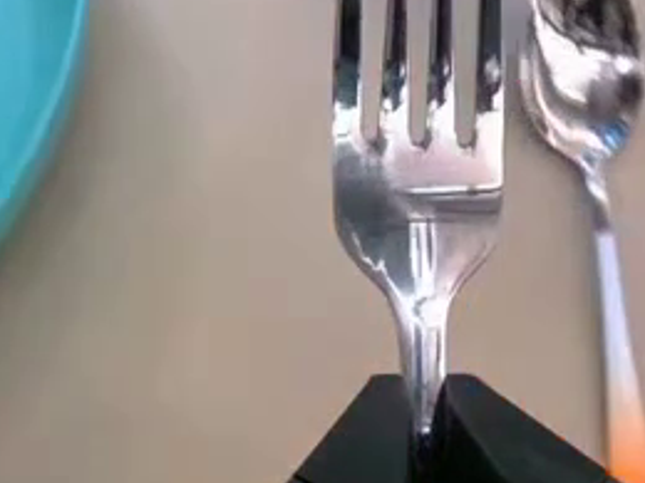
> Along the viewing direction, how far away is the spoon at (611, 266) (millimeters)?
approximately 203 mm
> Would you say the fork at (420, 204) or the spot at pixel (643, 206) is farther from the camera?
the spot at pixel (643, 206)
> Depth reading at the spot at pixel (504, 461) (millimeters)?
approximately 77 mm
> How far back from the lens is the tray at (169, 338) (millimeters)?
approximately 216 mm
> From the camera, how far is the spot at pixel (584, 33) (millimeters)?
approximately 225 mm
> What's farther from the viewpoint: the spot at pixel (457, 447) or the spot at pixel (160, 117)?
the spot at pixel (160, 117)
